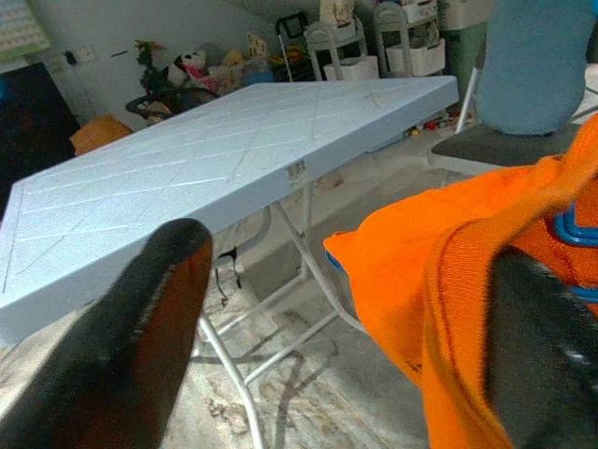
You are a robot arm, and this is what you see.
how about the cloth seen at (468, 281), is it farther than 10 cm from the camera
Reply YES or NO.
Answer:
NO
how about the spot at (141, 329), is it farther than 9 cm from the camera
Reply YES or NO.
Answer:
NO
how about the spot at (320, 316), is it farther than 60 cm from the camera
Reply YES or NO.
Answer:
YES
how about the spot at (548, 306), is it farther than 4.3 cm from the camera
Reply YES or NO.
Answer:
YES
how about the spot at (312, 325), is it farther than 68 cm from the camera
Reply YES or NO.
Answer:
YES
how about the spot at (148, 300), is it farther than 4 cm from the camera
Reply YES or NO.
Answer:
YES
